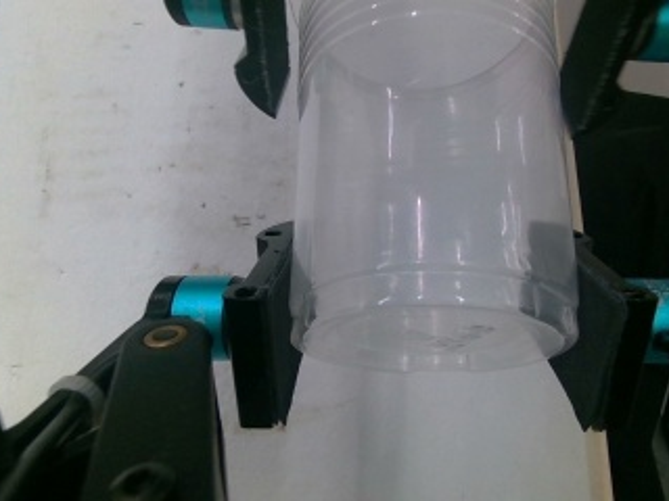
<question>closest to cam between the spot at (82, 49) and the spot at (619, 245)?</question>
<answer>The spot at (82, 49) is closest.</answer>
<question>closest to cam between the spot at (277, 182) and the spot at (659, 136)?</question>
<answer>The spot at (277, 182) is closest.</answer>
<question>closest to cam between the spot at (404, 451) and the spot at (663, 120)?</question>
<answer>The spot at (404, 451) is closest.</answer>
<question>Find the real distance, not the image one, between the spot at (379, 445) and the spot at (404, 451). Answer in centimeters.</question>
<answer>Close to 1.2 centimetres.</answer>
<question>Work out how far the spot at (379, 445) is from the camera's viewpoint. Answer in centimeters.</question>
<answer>Somewhere near 20.5 centimetres.</answer>
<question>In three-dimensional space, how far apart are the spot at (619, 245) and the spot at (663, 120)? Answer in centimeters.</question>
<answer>Approximately 17.2 centimetres.</answer>
